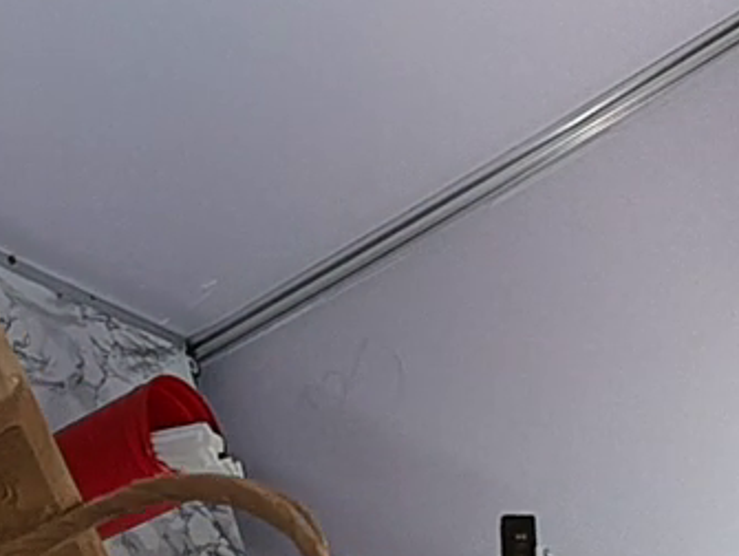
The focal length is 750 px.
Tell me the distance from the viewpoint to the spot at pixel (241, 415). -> About 99.0 centimeters
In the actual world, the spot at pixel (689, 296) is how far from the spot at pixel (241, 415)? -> About 59.2 centimeters
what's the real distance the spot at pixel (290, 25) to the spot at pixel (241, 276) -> About 39.3 centimeters
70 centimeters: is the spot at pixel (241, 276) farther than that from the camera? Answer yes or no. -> Yes
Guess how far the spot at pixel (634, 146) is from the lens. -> About 89.4 centimeters
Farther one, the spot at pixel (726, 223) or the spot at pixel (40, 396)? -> The spot at pixel (726, 223)
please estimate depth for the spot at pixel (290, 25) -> About 63.6 centimeters
